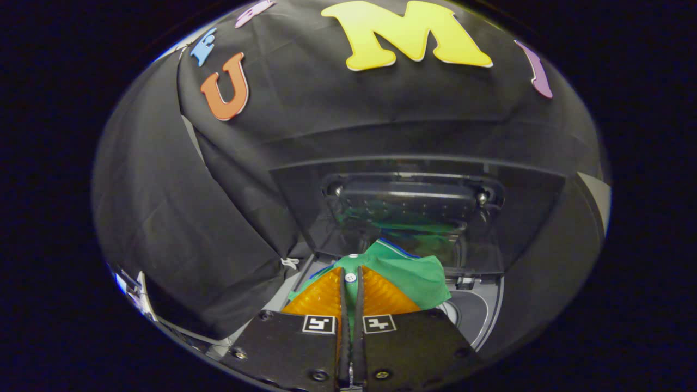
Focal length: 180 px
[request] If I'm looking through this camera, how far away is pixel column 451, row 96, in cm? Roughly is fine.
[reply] Somewhere near 30 centimeters.
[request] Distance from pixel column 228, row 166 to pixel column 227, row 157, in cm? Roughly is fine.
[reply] About 6 centimeters, straight-line.
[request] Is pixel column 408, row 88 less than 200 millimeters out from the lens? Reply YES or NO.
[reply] NO.
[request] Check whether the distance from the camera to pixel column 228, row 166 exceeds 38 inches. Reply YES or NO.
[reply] NO.
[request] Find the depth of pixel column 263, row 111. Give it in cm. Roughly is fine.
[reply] About 45 centimeters.
